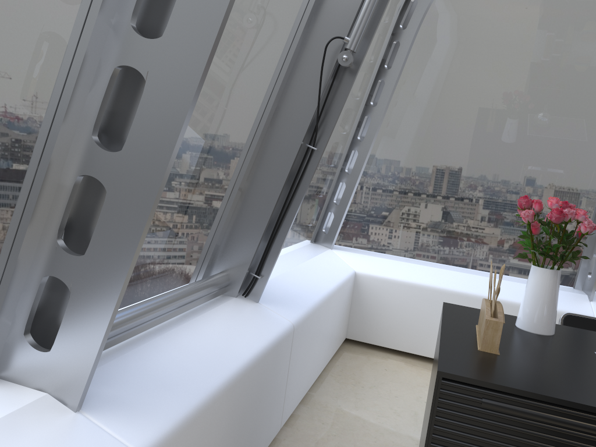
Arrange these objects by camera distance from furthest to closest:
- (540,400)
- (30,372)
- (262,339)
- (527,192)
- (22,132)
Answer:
1. (527,192)
2. (262,339)
3. (540,400)
4. (30,372)
5. (22,132)

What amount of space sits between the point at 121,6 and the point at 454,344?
5.15ft

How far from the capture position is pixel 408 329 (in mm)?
4175

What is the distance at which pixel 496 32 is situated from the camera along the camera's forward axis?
3809mm

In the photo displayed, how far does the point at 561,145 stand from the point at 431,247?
131cm

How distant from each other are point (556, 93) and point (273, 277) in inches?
99.1

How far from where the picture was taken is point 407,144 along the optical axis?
4.31 meters

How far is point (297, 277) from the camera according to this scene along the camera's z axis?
340 cm

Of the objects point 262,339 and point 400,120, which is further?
point 400,120

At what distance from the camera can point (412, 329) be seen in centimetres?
417

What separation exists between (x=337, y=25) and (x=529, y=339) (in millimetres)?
1617

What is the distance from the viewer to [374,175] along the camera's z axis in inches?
177

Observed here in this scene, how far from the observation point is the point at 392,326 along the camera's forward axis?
4.21m

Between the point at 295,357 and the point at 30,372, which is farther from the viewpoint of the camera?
the point at 295,357

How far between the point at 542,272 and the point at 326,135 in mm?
1156

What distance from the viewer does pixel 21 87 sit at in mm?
1158

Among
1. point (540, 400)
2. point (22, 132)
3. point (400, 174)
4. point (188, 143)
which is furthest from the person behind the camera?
point (400, 174)

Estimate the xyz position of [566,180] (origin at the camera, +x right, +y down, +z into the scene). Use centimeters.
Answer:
(208, -33, 400)

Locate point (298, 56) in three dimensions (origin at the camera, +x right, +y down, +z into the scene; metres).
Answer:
(0.00, -0.79, 2.45)

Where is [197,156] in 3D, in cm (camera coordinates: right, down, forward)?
(-40, -27, 205)

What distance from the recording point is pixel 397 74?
3.94 meters

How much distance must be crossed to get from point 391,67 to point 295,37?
5.96 ft

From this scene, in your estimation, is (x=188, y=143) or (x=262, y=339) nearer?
(x=188, y=143)
